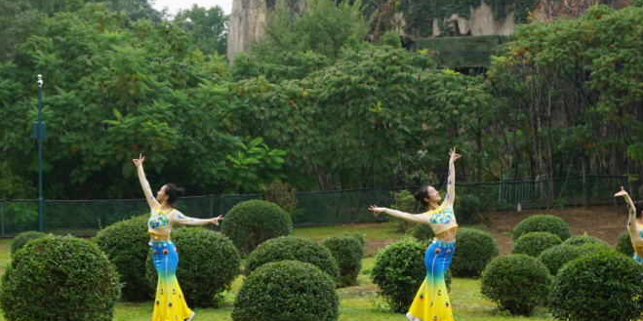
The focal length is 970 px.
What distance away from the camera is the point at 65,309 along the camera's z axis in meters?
10.3

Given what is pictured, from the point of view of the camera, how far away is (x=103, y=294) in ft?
34.8

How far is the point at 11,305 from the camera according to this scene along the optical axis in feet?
34.1

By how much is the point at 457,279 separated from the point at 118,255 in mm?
7898

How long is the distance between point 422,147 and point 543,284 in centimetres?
2328

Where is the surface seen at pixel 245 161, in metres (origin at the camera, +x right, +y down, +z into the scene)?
(-2.66, 0.03, 33.75)

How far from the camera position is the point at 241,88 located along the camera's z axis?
117 feet

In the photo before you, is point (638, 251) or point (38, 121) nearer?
point (638, 251)

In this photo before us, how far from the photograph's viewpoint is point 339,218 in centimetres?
3566

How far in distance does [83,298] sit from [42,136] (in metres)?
18.0

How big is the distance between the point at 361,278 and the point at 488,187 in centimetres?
1791

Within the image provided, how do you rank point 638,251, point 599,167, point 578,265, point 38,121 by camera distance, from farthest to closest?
point 599,167, point 38,121, point 638,251, point 578,265

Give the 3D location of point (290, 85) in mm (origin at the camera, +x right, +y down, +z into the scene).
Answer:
(-1157, -2760, 35715)

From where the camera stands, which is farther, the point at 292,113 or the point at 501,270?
the point at 292,113

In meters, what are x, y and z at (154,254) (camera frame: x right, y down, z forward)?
(-2.26, 1.27, 13.07)

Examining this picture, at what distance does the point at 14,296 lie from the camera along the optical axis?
34.0 feet

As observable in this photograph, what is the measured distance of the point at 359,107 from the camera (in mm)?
35114

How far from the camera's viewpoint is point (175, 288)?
13.3 m

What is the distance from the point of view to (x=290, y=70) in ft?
130

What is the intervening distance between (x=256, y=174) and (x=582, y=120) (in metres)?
13.2

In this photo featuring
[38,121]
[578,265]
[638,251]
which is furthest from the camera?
[38,121]

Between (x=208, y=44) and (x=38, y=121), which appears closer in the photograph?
(x=38, y=121)

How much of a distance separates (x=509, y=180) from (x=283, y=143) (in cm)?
929
